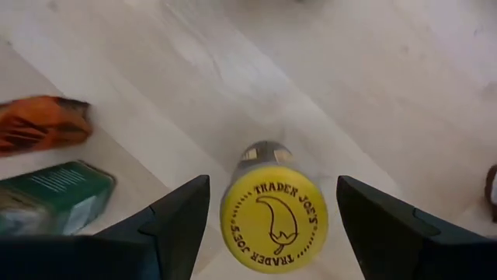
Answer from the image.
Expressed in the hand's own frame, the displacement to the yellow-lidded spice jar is 0.0 inches to the left, 0.5 inches down and 0.3 inches back.
